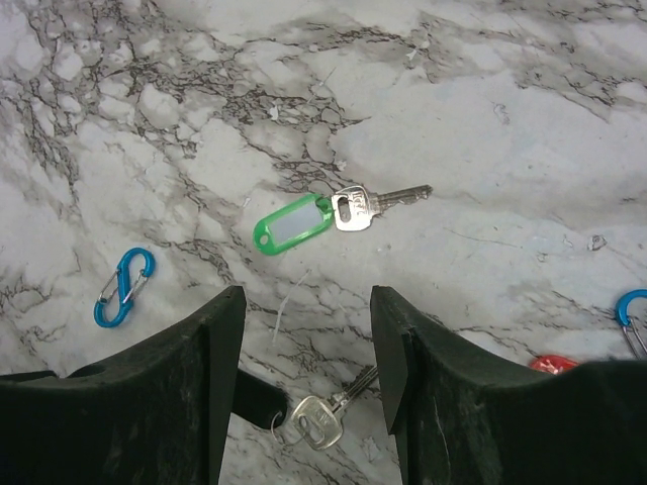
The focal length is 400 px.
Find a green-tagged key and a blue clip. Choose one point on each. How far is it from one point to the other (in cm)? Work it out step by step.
Green-tagged key: at (304, 217), depth ≈ 22.0 cm
Blue clip: at (126, 293), depth ≈ 23.9 cm
Offset across the image ≈ 11.7 cm
Depth offset = 23.9 − 22.0 = 1.9 cm
Total distance = √(offset across the image² + depth offset²) = √(11.7² + 1.9²) = 11.9 cm
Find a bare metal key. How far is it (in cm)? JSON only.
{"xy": [356, 206], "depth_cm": 21.5}
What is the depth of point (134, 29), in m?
0.28
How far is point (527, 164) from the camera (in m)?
0.20
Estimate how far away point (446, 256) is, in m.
0.20
